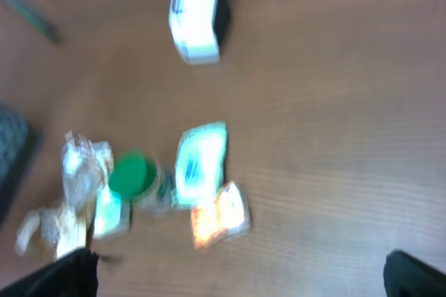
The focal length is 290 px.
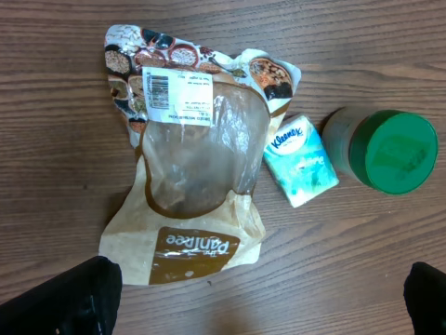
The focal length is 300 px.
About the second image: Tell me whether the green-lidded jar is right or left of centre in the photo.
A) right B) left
A
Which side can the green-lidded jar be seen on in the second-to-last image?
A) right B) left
B
